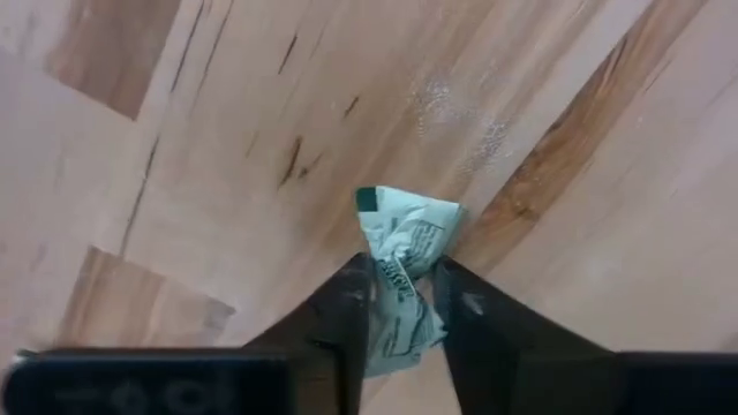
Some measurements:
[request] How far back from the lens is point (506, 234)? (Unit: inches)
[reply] The estimated depth of point (506, 234) from the camera is 4.0 inches.
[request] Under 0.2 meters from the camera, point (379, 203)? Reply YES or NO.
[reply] YES
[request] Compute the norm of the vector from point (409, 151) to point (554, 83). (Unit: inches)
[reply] The estimated distance from point (554, 83) to point (409, 151) is 1.4 inches.
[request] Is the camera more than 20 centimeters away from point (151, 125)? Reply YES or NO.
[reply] NO
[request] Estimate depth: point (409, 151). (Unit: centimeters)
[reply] The camera sees point (409, 151) at a depth of 9.1 centimeters.
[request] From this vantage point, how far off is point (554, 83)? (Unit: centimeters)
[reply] The estimated depth of point (554, 83) from the camera is 8.5 centimeters.
